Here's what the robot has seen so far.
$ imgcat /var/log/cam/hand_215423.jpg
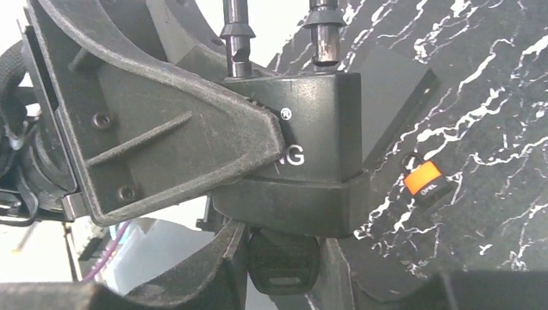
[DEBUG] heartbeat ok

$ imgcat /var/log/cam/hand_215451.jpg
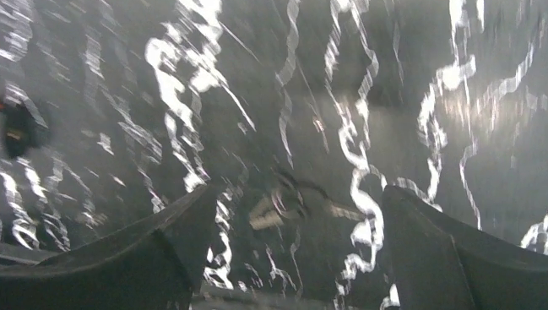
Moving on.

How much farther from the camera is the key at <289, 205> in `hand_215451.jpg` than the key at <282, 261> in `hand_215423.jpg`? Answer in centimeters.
15.1

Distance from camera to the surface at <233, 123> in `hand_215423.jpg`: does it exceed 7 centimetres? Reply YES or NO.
YES

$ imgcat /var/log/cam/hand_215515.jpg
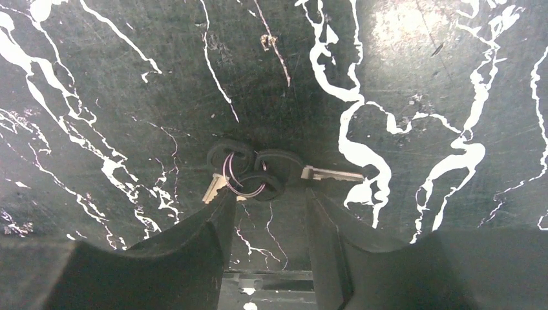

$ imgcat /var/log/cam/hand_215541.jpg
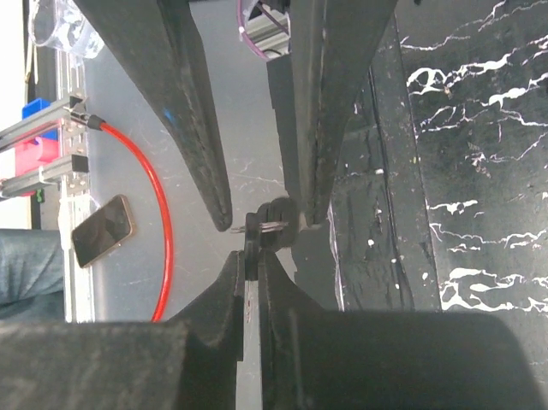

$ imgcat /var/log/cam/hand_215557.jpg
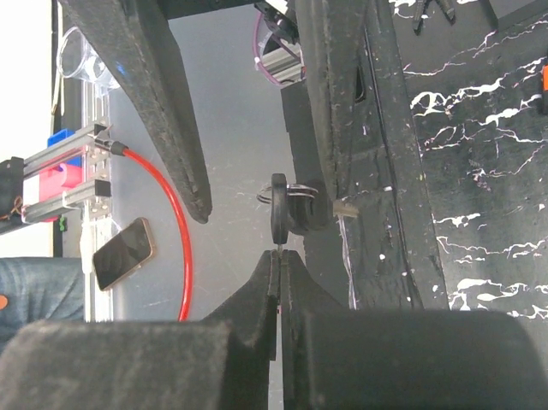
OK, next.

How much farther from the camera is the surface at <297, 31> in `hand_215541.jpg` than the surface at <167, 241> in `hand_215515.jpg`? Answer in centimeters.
2.6

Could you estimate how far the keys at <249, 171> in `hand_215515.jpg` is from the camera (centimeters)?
14.3

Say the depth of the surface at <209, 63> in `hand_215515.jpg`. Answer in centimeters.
11.4

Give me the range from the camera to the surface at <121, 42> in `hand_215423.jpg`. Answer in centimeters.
14.0

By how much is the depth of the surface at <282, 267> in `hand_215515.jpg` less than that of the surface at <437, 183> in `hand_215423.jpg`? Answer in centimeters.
23.5

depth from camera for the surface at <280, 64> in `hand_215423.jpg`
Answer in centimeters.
71.9

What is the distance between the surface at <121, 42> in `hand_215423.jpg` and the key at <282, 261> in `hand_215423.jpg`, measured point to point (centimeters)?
9.8

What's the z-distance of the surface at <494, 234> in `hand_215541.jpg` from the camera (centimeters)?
35.1

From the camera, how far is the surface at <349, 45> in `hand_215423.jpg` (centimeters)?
61.5

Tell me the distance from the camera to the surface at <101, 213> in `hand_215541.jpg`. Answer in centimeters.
60.9

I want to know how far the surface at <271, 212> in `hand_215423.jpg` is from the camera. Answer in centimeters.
11.9

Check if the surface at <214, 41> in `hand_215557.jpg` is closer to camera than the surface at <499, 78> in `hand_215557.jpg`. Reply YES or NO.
NO

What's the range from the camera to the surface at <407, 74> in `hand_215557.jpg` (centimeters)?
42.0

